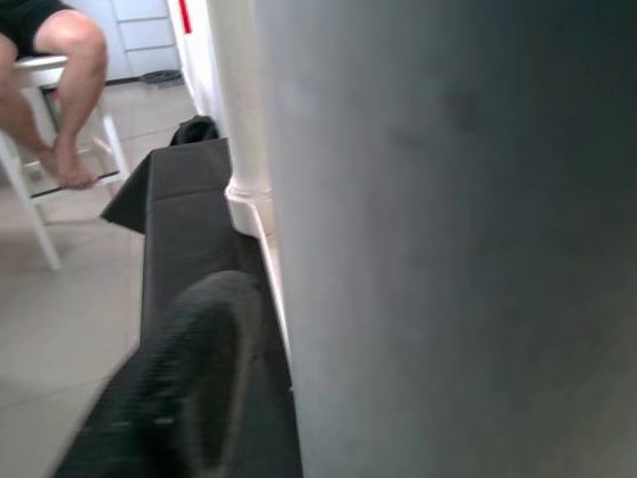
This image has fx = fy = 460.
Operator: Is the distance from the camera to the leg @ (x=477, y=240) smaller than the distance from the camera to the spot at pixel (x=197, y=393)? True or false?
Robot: true
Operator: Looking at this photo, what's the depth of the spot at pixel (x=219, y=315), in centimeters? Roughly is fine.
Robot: Around 8 centimeters.
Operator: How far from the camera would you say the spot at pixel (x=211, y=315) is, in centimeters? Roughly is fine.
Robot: Looks like 8 centimeters.
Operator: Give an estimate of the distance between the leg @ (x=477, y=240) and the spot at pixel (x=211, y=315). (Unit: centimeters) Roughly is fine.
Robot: approx 5 centimeters
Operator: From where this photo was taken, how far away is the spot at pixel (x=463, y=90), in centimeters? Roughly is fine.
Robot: Maybe 4 centimeters.
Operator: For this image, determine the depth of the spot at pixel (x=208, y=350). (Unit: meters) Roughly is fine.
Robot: The camera is 0.07 meters from the spot at pixel (x=208, y=350).
